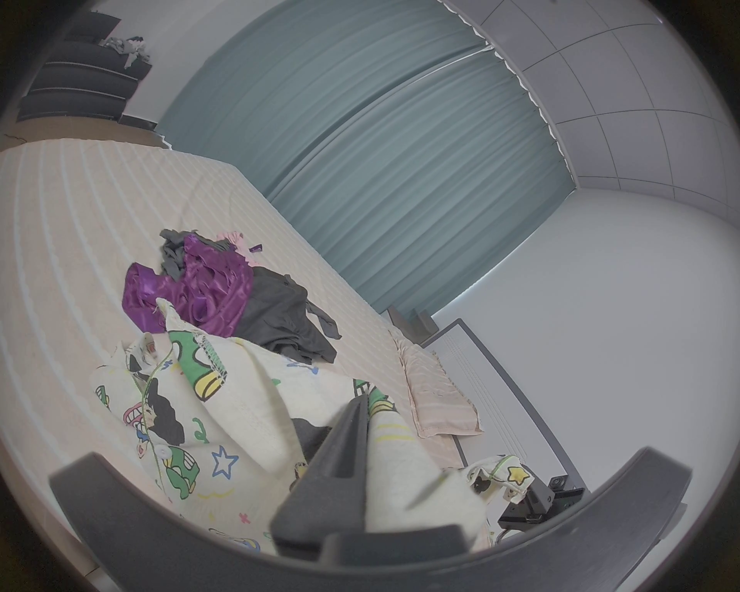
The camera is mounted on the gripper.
depth of the spot at (x=210, y=187): 630 millimetres
more distant: the spot at (x=448, y=190) or the spot at (x=332, y=117): The spot at (x=448, y=190)
the spot at (x=446, y=382) z-depth: 1099 millimetres
the spot at (x=528, y=325) camera depth: 1075 millimetres
depth to the spot at (x=424, y=281): 1746 millimetres
distance from camera to the spot at (x=439, y=386): 1004 millimetres
